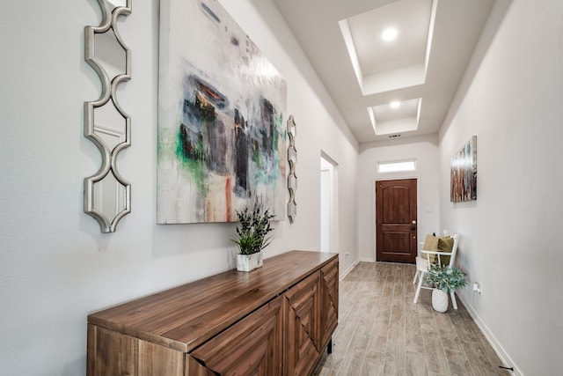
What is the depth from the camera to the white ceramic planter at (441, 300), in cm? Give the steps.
Opposite edges: (440, 289), (440, 313)
Real size across the line of sight ≈ 28.5 cm
Size in pixels = 313 - 289 = 24 px
Focal length ≈ 270 px
Depth = focal length * real size / size in pixels = 270 * 28.5 / 24 = 320.6 cm
